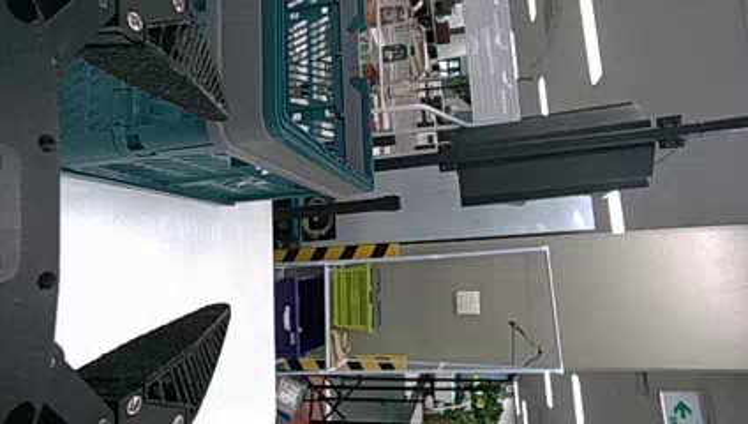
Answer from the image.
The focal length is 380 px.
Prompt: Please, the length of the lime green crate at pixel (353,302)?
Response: 0.32 m

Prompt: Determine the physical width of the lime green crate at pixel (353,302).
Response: 0.19 m

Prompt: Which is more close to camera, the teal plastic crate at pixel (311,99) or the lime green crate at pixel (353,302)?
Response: the teal plastic crate

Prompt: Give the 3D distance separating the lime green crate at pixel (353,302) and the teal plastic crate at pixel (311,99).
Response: 1.48 m

